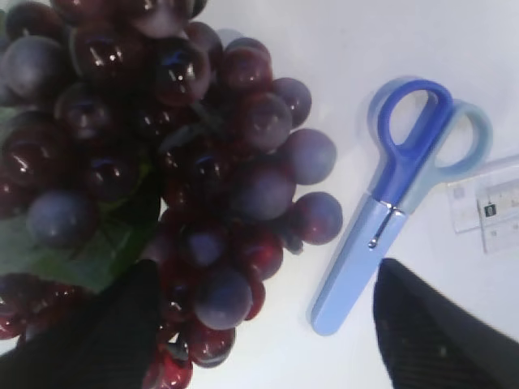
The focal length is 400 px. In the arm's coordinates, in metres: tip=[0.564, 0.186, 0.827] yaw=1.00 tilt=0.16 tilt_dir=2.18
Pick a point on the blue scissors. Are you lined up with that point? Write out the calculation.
Blue scissors: at (398, 194)
Spot straight below the gripper: (264, 268)
Offset right in the image: about 0.061 m
Offset up in the image: about 0.014 m
Image right, in the arm's axes = (cos(yaw), sin(yaw)) = (cos(1.00), sin(1.00)) = (0.540, 0.841)
Image up, in the arm's axes = (-sin(yaw), cos(yaw)) = (-0.841, 0.540)
Move = offset right * image right + offset up * image up = 0.061 * (0.540, 0.841) + 0.014 * (-0.841, 0.540) = (0.021, 0.059) m
Goal = tip + move = (0.564, 0.186) + (0.021, 0.059) = (0.585, 0.245) m
Distance to move = sqrt(0.021^2 + 0.059^2) = 0.063 m
Lined up (within 0.02 m)? 0.063 >= 0.02, so no
